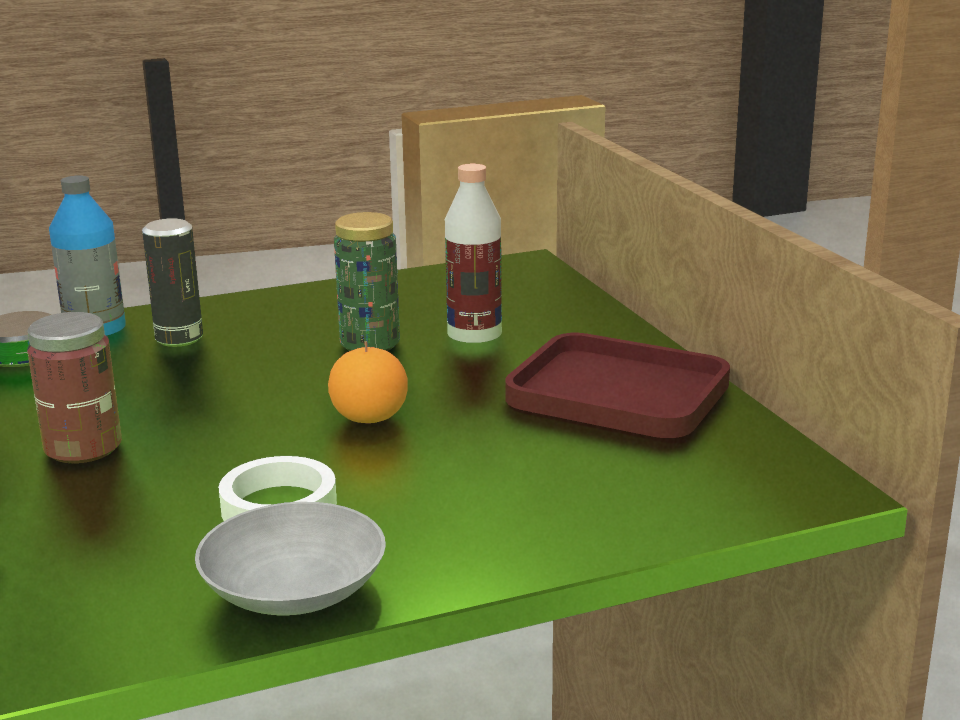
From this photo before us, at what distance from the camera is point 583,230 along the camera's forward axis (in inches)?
67.16

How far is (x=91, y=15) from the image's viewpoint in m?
3.875

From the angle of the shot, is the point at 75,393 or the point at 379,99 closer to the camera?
the point at 75,393

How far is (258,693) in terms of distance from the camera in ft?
7.147

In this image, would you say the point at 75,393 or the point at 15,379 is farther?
the point at 15,379

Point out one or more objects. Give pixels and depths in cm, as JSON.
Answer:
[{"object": "can", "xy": [173, 282], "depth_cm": 144.8}, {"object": "tray", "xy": [619, 384], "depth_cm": 136.5}]

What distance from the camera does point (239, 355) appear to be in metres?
1.456

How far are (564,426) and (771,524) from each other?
248 mm

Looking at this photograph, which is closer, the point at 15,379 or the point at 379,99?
the point at 15,379

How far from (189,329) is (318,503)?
46.4 centimetres

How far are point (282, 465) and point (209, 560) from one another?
6.56 inches

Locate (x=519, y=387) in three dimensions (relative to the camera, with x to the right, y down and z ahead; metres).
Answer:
(0.039, 0.027, 1.319)

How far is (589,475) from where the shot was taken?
1193 mm

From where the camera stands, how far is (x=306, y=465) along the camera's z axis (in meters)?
1.167

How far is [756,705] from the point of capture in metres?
1.473

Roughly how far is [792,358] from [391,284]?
42.7 centimetres

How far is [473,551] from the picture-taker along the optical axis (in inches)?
42.41

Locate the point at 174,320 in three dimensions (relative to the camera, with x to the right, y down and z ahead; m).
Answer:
(-0.335, -0.043, 1.465)
